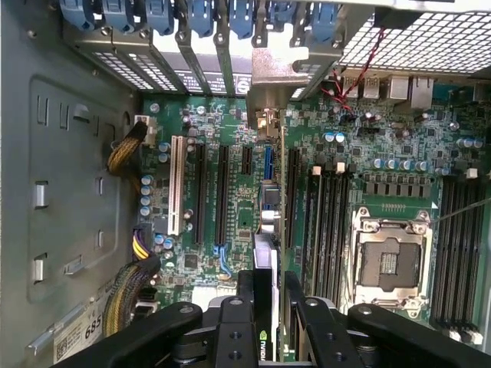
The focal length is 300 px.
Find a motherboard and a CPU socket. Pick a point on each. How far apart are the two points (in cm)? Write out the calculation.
Motherboard: at (376, 170), depth ≈ 27.1 cm
CPU socket: at (391, 248), depth ≈ 27.5 cm
Offset across the image ≈ 7.3 cm
Depth offset = 27.5 − 27.1 = 0.4 cm
Total distance = √(offset across the image² + depth offset²) = √(7.3² + 0.4²) = 7.3 cm
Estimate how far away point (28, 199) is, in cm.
14.4
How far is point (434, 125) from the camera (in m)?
0.269
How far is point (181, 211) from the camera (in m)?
0.267
